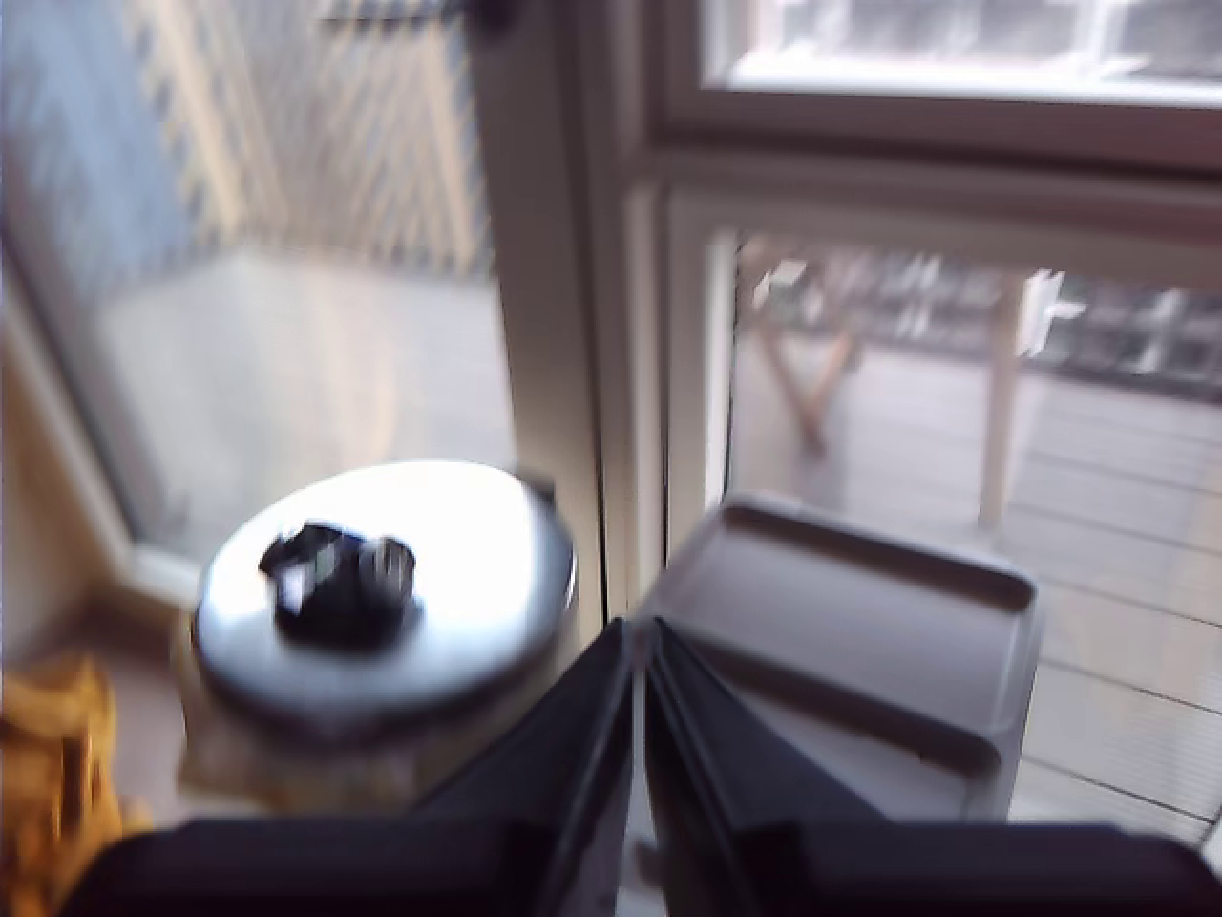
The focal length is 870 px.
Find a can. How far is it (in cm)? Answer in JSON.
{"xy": [342, 575], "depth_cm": 63.4}
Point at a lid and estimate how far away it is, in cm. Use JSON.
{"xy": [478, 554], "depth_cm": 72.0}
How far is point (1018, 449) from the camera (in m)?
0.809
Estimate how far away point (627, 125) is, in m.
0.692
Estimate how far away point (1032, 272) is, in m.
0.635
